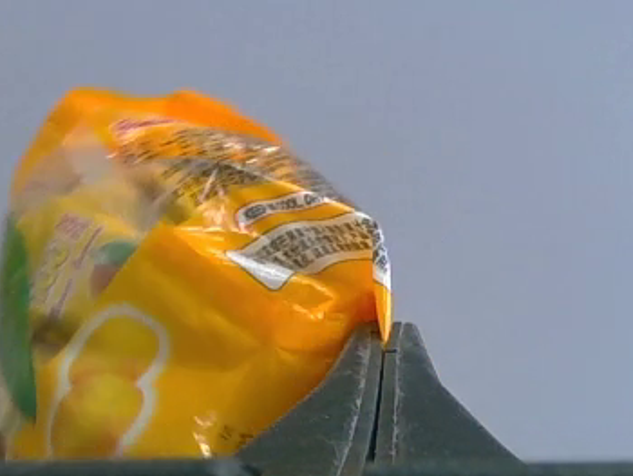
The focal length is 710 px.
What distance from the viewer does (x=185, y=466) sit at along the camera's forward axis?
3.6cm

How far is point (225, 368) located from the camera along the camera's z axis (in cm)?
14.8

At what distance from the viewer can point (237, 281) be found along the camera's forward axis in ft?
0.49

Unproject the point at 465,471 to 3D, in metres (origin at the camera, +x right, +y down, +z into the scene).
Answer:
(0.007, 0.011, 0.034)

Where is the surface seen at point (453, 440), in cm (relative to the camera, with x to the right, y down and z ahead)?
(1.6, 2.4, 8.4)

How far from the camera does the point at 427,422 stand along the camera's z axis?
9.1 cm

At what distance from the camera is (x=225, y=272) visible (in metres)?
0.15

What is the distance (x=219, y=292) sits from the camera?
148mm

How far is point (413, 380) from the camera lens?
0.354 ft

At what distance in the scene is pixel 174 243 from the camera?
5.97 inches

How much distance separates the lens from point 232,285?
14.8 cm
